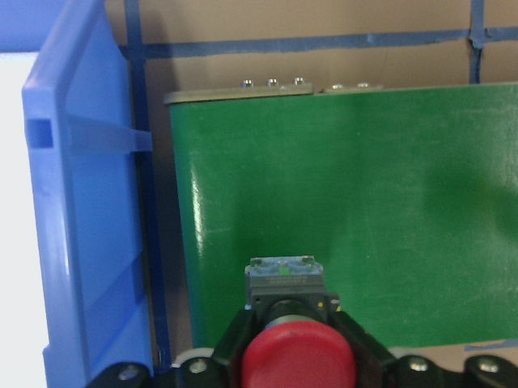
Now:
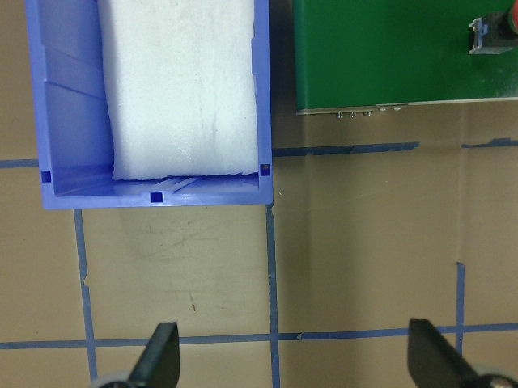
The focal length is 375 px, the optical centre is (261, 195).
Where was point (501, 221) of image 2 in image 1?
out of view
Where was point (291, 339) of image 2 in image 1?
out of view
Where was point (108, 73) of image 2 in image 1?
out of view
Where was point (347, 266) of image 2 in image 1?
out of view
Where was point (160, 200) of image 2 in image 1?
out of view
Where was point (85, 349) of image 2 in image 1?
out of view
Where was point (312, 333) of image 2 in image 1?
out of view
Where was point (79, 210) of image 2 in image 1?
out of view
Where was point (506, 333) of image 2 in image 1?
out of view
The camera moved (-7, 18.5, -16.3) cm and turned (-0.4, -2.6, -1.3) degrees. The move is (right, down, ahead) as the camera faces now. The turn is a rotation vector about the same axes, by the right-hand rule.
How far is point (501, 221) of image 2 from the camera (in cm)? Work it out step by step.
In image 1: out of view, so can't triangulate
Estimated depth ≈ 47.0 cm
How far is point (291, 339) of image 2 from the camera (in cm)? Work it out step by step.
In image 1: out of view, so can't triangulate
Estimated depth ≈ 49.1 cm
